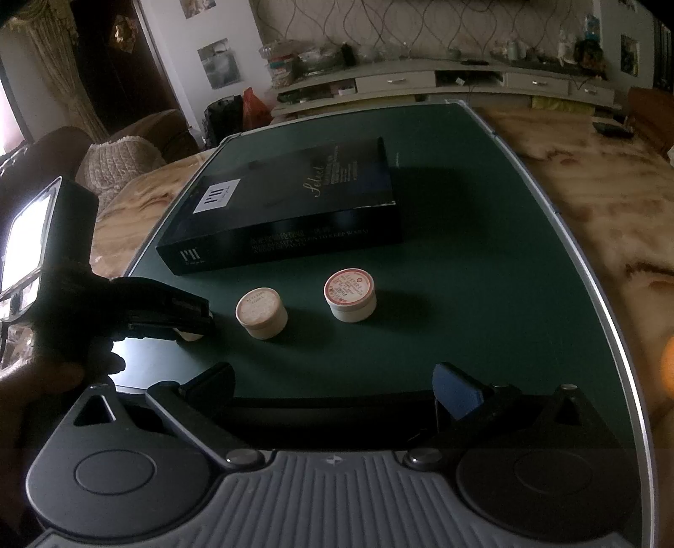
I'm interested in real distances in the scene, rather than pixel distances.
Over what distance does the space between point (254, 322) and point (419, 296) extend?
136 mm

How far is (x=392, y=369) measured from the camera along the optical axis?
0.716 ft

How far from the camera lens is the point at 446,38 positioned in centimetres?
137.6

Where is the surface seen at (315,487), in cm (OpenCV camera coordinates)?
(-0.3, 3.4, 4.7)

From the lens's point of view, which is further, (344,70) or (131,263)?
(344,70)

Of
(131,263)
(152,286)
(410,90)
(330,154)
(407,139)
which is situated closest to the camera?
(152,286)

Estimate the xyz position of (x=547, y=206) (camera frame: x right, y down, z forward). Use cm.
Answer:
(24.0, -9.4, 28.6)

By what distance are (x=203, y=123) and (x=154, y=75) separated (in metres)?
0.686

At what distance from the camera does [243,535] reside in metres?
0.035

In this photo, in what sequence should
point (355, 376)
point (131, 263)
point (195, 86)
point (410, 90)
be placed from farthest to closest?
point (195, 86)
point (410, 90)
point (131, 263)
point (355, 376)

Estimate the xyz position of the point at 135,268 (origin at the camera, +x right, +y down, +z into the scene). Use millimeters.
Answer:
(-284, -31, 387)

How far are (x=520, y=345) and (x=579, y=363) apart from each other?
5.3cm

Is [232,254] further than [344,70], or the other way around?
[344,70]

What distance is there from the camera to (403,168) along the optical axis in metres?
0.392

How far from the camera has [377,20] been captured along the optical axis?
1.365 meters

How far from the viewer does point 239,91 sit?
67.86 inches

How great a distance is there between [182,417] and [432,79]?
6.211 feet

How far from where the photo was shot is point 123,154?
1041 millimetres

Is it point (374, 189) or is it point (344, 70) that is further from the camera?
point (344, 70)

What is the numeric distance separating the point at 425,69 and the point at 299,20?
0.839 metres

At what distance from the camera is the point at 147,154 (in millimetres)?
1086

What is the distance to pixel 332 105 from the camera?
161.5 centimetres

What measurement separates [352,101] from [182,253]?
1.659 metres
